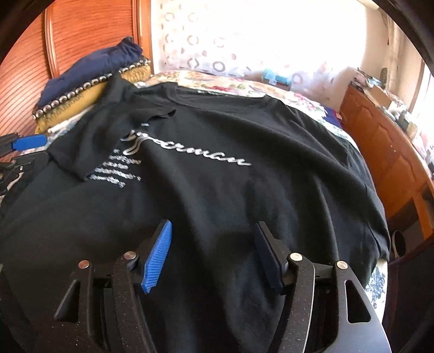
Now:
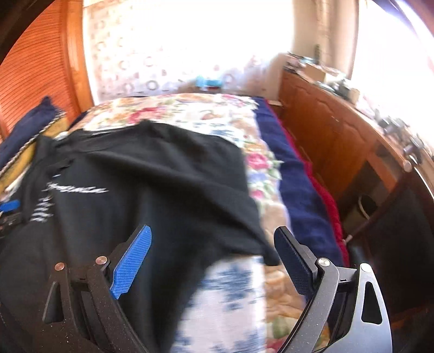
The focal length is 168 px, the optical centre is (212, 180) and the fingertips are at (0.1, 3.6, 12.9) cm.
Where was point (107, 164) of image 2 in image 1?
[237, 130]
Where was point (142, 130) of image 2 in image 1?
[272, 106]
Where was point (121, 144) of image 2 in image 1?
[245, 112]
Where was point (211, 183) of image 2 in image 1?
[363, 183]
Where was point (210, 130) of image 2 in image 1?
[335, 132]
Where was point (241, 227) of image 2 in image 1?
[379, 227]
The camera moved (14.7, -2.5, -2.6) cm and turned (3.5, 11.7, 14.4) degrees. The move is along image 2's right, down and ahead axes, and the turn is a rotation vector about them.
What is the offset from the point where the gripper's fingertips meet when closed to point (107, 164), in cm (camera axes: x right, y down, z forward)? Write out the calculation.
Match in image 1: (237, 130)
Lens distortion: too large to triangulate
Depth ≈ 22.9 cm
Right of the camera ≈ -16.8 cm
Down from the camera ≈ -2.5 cm
From the fingertips = (right, down, depth) - fingertips = (-16.8, -2.5, 22.9) - (0.1, 3.6, 12.9) = (-16.9, -6.1, 10.0) cm
Is that point where the fingertips would close? no
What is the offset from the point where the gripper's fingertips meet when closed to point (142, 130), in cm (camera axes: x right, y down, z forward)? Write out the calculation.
Match in image 1: (272, 106)
Lens distortion: too large to triangulate
Depth ≈ 29.3 cm
Right of the camera ≈ -13.5 cm
Down from the camera ≈ -9.6 cm
From the fingertips = (right, down, depth) - fingertips = (-13.5, -9.6, 29.3) - (0.1, 3.6, 12.9) = (-13.6, -13.2, 16.4) cm
Is that point where the fingertips would close? no
